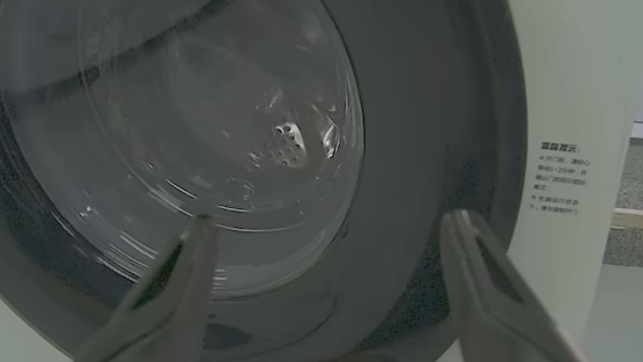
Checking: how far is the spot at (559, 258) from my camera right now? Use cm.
37.2 cm
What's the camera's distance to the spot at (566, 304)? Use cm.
38.4 cm
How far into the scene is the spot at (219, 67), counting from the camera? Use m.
0.418 m
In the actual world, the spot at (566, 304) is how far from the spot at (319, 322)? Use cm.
16.7 cm
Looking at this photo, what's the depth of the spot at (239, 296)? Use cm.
44.6 cm
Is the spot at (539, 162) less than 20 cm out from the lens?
no
